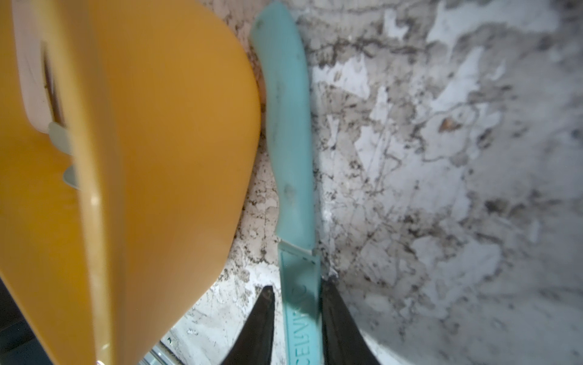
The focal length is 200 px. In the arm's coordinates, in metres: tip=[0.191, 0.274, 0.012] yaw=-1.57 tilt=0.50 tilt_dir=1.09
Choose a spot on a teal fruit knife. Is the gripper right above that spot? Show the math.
Teal fruit knife: pixel (290, 85)
Spot straight below the gripper: (293, 298)
Error right in the picture ≈ 0.001 m
Error up in the picture ≈ 0.084 m
Picture right, in the arm's axes = (cos(yaw), sin(yaw)) = (cos(-1.57), sin(-1.57)) = (0.001, -1.000)
Picture up, in the arm's axes = (-sin(yaw), cos(yaw)) = (1.000, 0.001)
Move = error right * picture right + error up * picture up = 0.001 * (0.001, -1.000) + 0.084 * (1.000, 0.001) = (0.084, -0.001) m
Target = tip + move = (0.191, 0.274) + (0.084, -0.001) = (0.275, 0.273) m
Distance to move = sqrt(0.084^2 + (-0.001)^2) = 0.084 m
Lined up (within 0.02 m)? 0.084 >= 0.02, so no
